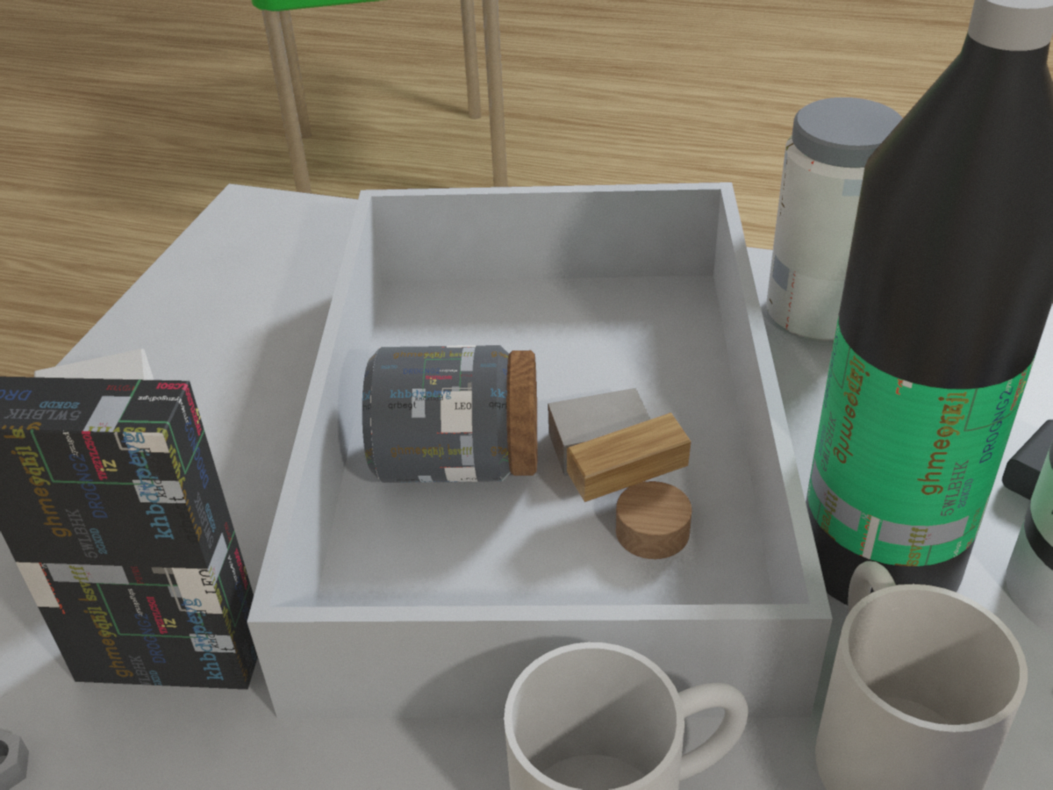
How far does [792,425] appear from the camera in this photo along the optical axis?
0.703m

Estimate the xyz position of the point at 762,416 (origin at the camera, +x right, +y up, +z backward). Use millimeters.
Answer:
(130, -12, -622)

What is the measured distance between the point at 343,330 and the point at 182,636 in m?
0.219

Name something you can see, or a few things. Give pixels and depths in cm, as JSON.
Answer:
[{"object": "cylinder", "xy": [653, 520], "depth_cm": 61.5}]

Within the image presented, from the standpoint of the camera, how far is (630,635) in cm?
50.6

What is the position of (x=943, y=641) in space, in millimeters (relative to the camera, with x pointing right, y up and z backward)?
(189, -111, -510)

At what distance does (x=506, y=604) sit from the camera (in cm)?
59.9

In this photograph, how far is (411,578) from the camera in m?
0.616

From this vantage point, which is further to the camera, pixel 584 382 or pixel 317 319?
pixel 317 319

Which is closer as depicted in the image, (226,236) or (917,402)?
(917,402)

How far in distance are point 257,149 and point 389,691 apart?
82.52 inches

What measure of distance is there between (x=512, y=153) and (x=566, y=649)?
2.021 metres

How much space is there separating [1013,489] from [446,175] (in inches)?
71.58

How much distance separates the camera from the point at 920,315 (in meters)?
0.470

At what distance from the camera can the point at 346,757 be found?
0.536m

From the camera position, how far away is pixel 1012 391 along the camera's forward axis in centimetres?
49.8

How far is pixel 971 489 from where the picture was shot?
1.747ft

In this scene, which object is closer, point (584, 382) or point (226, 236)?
point (584, 382)
